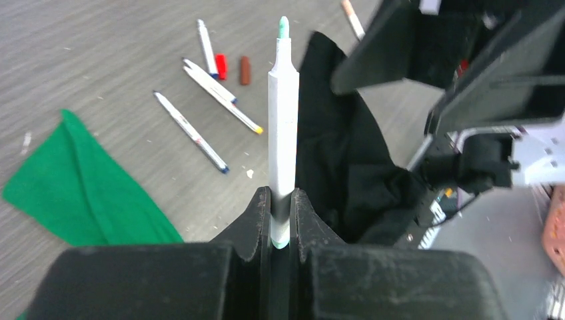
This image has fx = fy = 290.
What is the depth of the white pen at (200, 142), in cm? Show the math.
Physical size ~ 13.2 cm
Edges: (154, 91), (227, 172)
Size in pixels = sqrt((227 - 154)**2 + (172 - 91)**2) = 109 px
Depth = focal length * physical size / size in pixels = 290 * 13.2 / 109 = 35.1 cm
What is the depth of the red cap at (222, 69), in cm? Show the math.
Physical size ~ 3.5 cm
Edges: (219, 54), (224, 79)
Size in pixels = sqrt((224 - 219)**2 + (79 - 54)**2) = 25 px
Depth = focal length * physical size / size in pixels = 290 * 3.5 / 25 = 40.6 cm
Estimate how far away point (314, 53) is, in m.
0.461
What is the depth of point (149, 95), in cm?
34.7
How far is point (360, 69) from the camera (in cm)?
19.5
